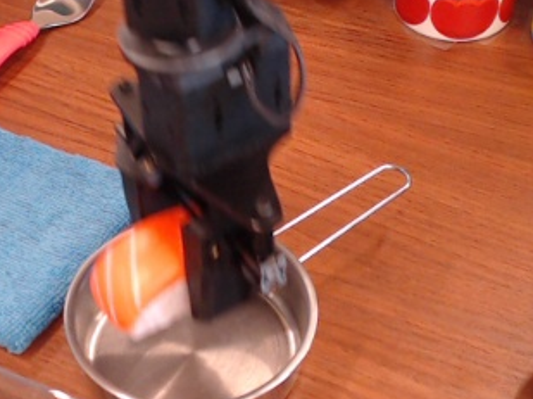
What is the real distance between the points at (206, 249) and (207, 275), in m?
0.012
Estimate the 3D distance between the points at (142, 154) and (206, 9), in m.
0.081
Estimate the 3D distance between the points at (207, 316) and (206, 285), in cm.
1.9
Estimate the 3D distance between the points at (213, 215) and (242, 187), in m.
0.018
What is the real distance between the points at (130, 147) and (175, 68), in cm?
7.2
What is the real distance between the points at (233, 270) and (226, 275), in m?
0.003
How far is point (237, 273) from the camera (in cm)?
37.9
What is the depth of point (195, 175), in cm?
34.9
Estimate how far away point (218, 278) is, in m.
0.361
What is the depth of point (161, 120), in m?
0.347
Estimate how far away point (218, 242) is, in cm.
35.1
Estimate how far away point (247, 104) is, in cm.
35.1
